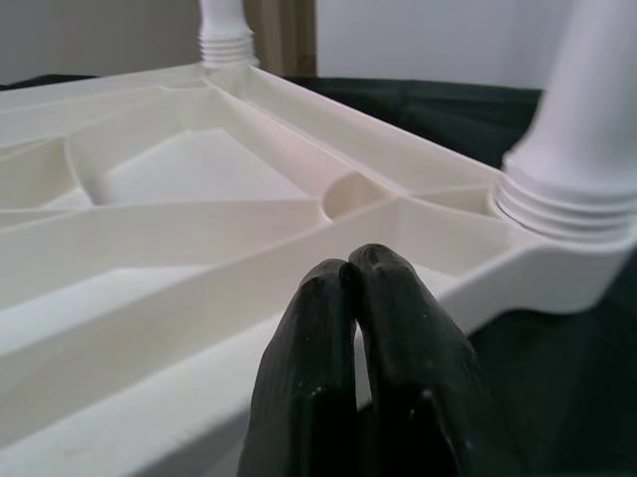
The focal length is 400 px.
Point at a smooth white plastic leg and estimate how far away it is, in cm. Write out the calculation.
Pixel: (569, 184)
Edge pixels: (566, 35), (566, 238)
Size in pixels = 238 - 35 = 203 px
Real size ≈ 7.0 cm
Distance = focal length · real size / size in pixels = 400 · 7.0 / 203 = 13.8 cm
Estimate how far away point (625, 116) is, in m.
0.13
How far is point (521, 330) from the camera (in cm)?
16.4
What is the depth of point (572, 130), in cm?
13.7
